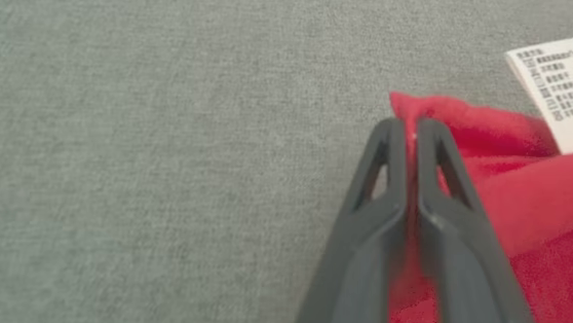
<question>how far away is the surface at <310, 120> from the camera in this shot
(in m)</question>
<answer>around 0.175m</answer>
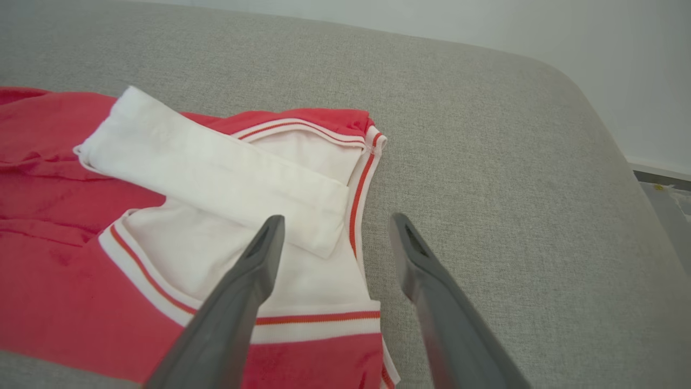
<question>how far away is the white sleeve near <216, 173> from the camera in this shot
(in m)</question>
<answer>around 0.147m</answer>
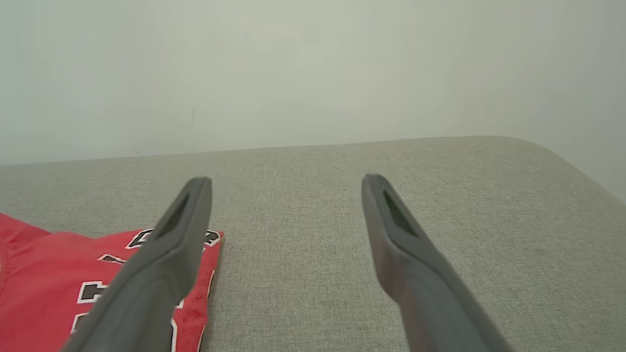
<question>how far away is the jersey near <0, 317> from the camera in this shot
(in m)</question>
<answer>around 0.206m</answer>
